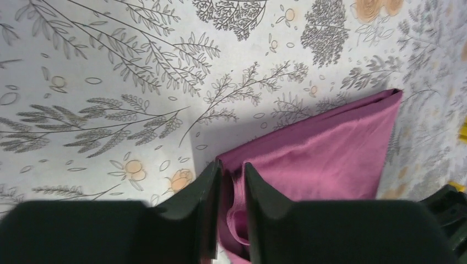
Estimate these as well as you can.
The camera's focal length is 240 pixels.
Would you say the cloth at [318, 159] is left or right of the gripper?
Right.
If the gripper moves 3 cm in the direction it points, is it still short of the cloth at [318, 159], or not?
Yes.
